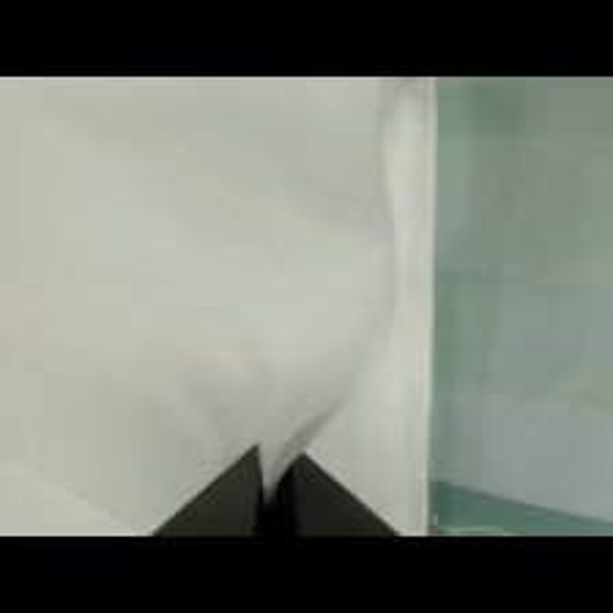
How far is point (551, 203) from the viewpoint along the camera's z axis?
0.569 ft

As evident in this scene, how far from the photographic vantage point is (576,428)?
7.98 inches

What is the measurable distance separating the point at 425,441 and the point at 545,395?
0.044m

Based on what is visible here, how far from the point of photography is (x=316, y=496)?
5.99 inches

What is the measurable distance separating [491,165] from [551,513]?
0.124 meters

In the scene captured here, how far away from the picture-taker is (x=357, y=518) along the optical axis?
139mm

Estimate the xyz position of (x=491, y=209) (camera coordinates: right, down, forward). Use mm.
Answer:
(65, -38, 181)

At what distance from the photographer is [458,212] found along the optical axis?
0.601 feet

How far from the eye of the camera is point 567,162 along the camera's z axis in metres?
0.167

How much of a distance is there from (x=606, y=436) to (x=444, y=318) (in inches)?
2.47

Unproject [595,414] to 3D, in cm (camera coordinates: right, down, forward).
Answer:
(10.3, 2.3, 19.8)

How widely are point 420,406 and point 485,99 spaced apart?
100 millimetres

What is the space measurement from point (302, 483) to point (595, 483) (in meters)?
0.111

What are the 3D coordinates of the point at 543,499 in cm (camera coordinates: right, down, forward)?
(9.7, 5.6, 22.1)

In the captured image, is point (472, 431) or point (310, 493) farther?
point (472, 431)

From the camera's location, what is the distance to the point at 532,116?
165 millimetres

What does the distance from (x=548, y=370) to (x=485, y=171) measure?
0.067m

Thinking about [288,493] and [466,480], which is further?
[466,480]

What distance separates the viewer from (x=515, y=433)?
0.700 feet

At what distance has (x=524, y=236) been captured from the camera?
0.593ft

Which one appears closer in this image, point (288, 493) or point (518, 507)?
point (288, 493)
